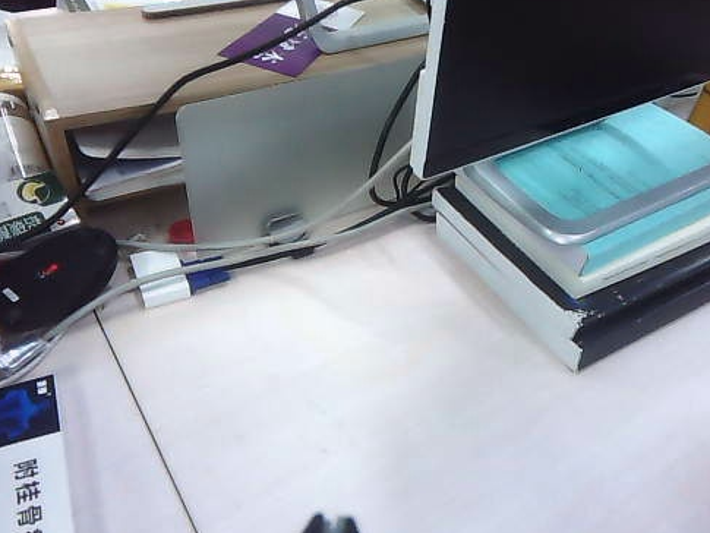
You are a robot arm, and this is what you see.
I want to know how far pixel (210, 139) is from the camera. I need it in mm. About 557 mm.
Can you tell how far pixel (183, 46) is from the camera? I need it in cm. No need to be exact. About 66 cm.
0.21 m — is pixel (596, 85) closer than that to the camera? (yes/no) No.
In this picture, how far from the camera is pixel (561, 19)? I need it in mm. About 427 mm.
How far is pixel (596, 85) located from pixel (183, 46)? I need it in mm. About 397 mm.
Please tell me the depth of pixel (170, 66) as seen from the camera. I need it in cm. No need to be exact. About 63 cm.
